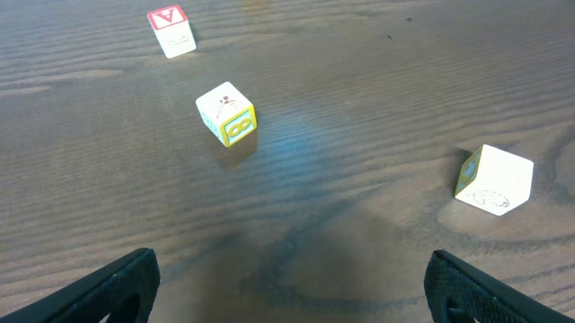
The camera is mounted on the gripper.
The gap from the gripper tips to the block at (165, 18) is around 25.4 centimeters.
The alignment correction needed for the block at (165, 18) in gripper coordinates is 11.0 centimeters to the left and 7.4 centimeters up.
